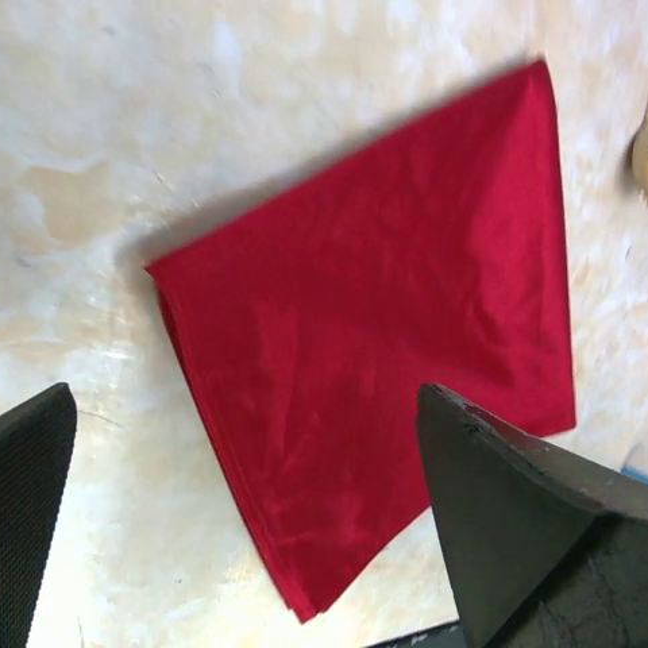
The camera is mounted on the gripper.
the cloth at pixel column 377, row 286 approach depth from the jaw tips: 119 millimeters
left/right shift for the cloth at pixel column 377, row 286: right by 65 millimeters
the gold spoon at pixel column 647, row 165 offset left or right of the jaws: right by 267 millimeters
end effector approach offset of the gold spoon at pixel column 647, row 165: 248 millimeters
